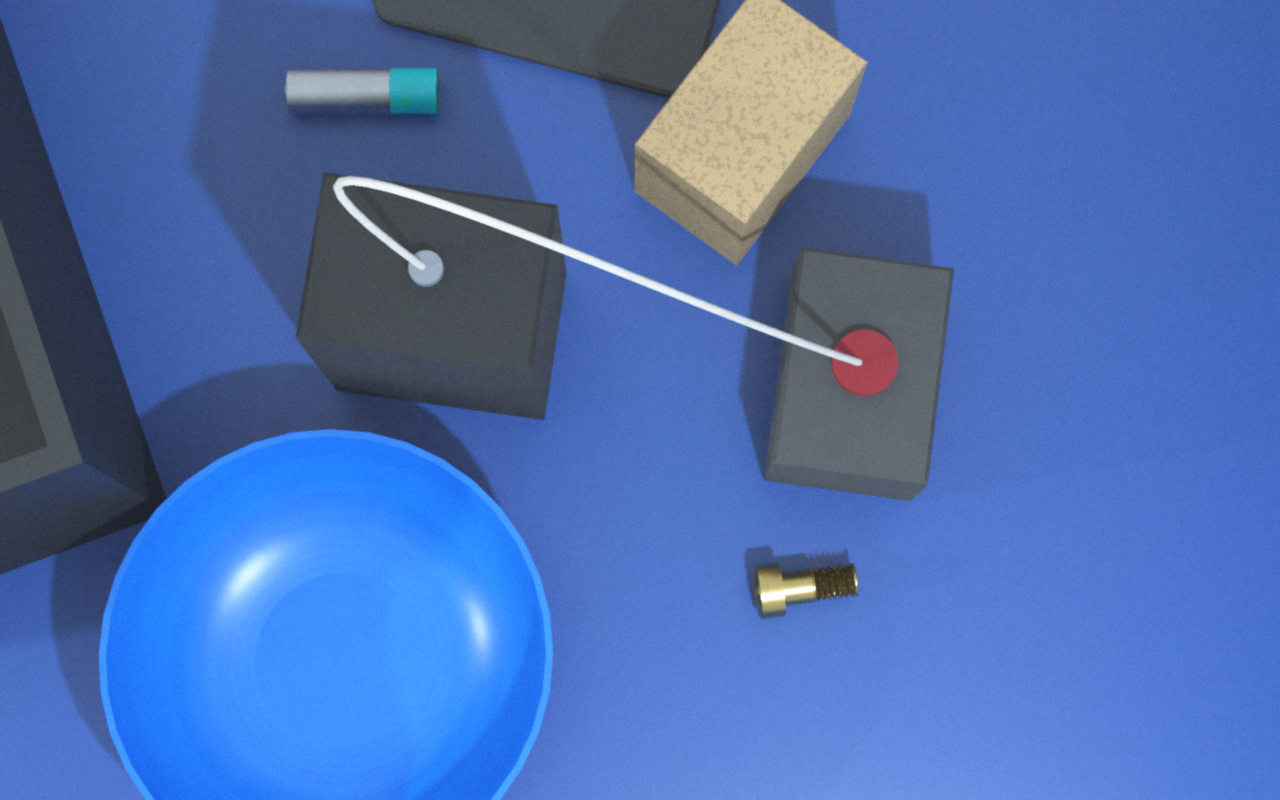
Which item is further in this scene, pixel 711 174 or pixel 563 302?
pixel 563 302

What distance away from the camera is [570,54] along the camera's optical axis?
1074 mm

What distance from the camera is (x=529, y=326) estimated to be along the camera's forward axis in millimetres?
923

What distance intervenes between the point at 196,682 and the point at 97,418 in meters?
0.144

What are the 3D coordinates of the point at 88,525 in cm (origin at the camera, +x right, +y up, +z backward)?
(-24.4, -5.6, -100.6)

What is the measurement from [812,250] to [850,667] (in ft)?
0.630

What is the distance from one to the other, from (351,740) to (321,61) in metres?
0.320

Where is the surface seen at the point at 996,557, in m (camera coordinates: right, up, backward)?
(0.164, -0.072, -1.044)

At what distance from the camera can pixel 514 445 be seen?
1.052 m

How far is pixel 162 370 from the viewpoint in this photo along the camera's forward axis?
41.63 inches

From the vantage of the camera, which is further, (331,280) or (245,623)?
(245,623)

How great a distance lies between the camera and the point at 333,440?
99.9 centimetres

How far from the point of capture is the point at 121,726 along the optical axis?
0.979 meters

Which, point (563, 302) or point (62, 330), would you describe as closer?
point (62, 330)

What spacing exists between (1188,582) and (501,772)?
0.326 m

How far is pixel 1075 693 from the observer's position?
1035 mm

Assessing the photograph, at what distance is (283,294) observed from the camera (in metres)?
1.063

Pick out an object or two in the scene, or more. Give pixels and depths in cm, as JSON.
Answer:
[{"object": "bowl", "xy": [326, 631], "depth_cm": 103.4}, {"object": "bolt", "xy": [799, 586], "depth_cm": 102.2}]
